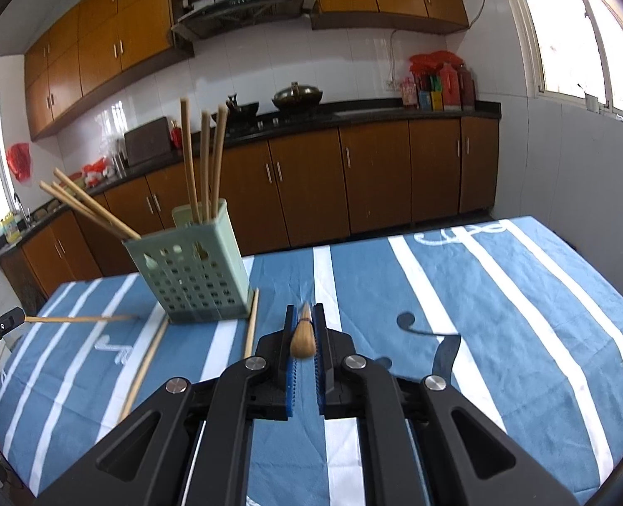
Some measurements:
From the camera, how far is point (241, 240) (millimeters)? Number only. 1565
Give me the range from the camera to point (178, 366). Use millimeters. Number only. 265
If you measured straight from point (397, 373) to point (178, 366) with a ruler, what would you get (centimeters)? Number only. 25.3
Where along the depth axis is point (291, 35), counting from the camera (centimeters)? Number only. 137.8
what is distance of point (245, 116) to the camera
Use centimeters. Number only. 135.5
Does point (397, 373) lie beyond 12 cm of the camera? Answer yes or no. yes
